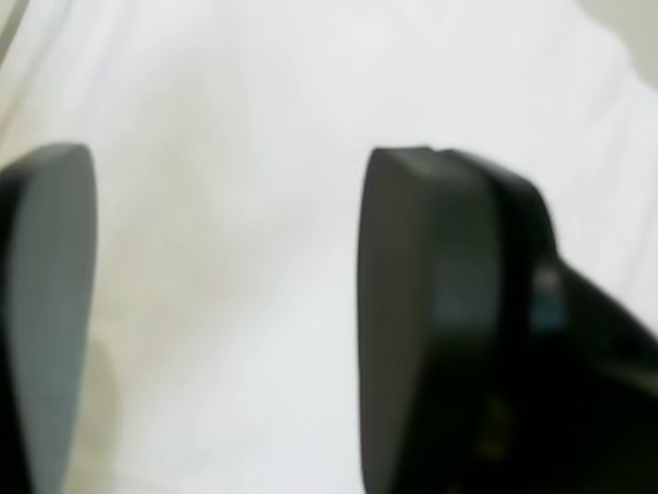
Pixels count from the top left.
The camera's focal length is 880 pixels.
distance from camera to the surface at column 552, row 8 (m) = 0.352
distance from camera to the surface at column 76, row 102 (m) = 0.214
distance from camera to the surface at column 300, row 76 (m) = 0.262
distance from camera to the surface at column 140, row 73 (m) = 0.225
